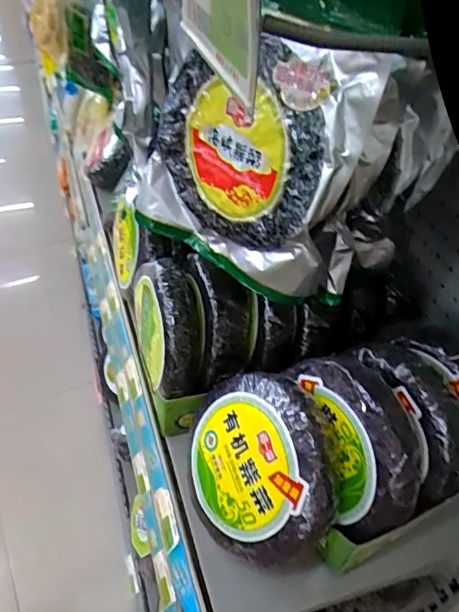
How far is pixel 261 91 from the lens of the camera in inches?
17.40

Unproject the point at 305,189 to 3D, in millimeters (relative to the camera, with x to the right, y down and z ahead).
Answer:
(69, -106, 443)

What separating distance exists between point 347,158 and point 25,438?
204.2cm

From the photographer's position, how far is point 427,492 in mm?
540

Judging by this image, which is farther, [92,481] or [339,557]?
[92,481]

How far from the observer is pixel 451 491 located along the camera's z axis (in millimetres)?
547

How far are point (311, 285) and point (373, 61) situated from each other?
21.7 centimetres

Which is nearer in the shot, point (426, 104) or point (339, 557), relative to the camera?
point (426, 104)

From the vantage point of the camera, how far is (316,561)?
0.576 m

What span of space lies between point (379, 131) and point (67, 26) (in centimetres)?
111.9

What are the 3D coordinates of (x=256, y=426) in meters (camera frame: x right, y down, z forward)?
(0.030, 0.132, 0.538)

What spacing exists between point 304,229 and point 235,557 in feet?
1.241

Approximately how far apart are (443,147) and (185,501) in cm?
49.1

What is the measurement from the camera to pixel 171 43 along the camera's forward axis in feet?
1.688

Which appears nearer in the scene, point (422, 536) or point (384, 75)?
point (384, 75)

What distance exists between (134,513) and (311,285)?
2.504 ft

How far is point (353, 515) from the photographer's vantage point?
0.527 m

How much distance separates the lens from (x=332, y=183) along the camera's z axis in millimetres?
431

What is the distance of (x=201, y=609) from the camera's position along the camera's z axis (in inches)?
21.44

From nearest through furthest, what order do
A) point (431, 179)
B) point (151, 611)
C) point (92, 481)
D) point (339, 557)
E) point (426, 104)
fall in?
point (426, 104)
point (431, 179)
point (339, 557)
point (151, 611)
point (92, 481)

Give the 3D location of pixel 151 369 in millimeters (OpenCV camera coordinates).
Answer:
(-106, 87, 665)

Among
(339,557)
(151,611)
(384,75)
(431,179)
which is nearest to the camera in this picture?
(384,75)

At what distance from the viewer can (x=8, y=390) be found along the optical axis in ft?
6.314
